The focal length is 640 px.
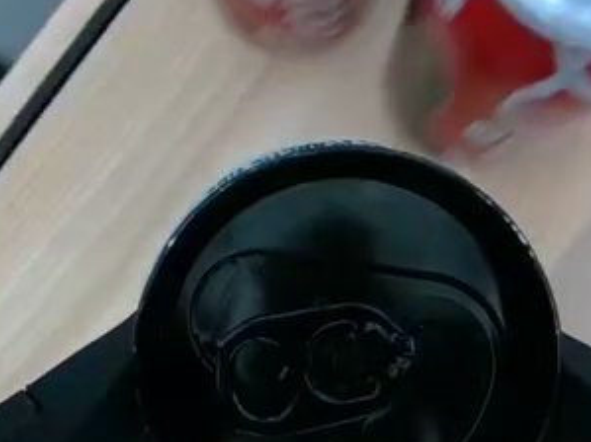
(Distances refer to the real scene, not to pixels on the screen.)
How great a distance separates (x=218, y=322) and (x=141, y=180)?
0.174m

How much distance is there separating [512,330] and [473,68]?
0.086 m

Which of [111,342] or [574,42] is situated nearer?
[111,342]

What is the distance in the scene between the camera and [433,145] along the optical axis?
0.764 ft

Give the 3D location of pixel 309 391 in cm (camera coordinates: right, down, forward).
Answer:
(0.2, 2.2, 8.2)

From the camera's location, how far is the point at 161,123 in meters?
0.252

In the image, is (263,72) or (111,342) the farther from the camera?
(263,72)

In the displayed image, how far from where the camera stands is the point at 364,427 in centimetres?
8.3

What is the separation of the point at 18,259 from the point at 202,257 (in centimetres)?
18.4

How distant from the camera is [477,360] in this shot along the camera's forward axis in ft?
0.274

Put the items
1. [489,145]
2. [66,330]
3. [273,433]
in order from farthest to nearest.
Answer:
[66,330]
[489,145]
[273,433]

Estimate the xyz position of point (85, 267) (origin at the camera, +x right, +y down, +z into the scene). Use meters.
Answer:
(-0.081, 0.018, 0.243)

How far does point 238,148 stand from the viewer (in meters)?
0.251

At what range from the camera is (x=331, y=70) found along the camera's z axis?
254mm

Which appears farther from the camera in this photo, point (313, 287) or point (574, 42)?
point (574, 42)

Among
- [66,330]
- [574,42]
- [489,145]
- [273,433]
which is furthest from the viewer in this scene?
[66,330]

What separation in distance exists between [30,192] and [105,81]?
5.3 centimetres

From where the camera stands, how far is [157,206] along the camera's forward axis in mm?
247

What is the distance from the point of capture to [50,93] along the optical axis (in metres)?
0.274

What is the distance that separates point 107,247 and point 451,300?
18.5 cm

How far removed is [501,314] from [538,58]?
0.248ft

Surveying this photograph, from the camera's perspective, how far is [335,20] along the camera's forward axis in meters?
0.225

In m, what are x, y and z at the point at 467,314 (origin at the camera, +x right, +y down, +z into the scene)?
(0.022, 0.012, 0.084)
